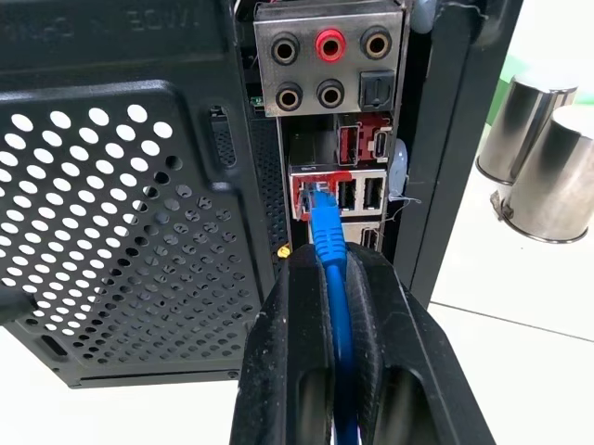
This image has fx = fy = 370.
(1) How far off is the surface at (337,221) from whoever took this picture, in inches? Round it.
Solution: around 4 inches
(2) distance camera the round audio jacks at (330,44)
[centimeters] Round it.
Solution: around 10 centimeters
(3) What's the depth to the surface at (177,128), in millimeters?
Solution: around 110 millimeters
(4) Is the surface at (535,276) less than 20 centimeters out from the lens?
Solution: no
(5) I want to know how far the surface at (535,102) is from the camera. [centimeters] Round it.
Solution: around 31 centimeters
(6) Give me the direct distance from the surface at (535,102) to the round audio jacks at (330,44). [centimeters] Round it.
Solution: around 29 centimeters
